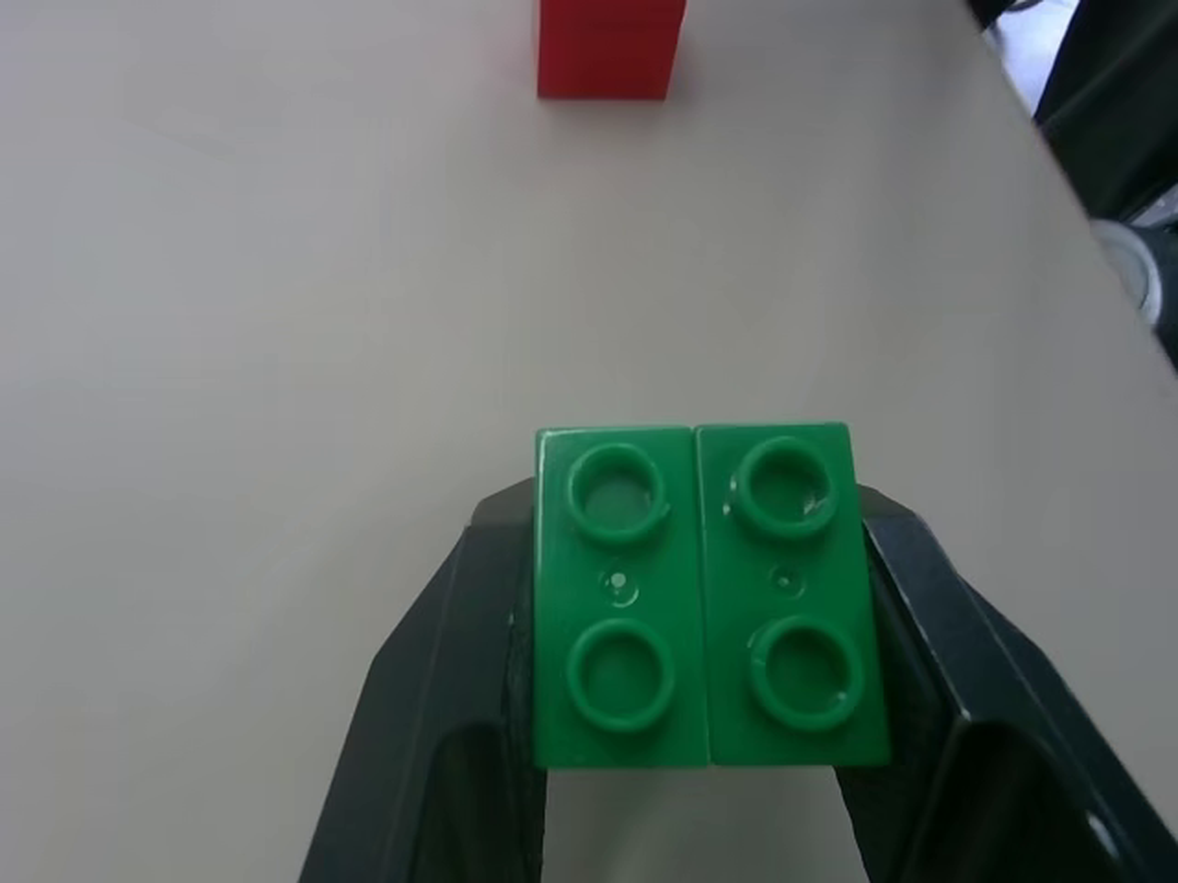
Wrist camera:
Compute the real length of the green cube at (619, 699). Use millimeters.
34 mm.
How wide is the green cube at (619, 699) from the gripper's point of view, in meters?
0.017 m.
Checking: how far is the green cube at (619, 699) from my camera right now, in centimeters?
6.9 cm.
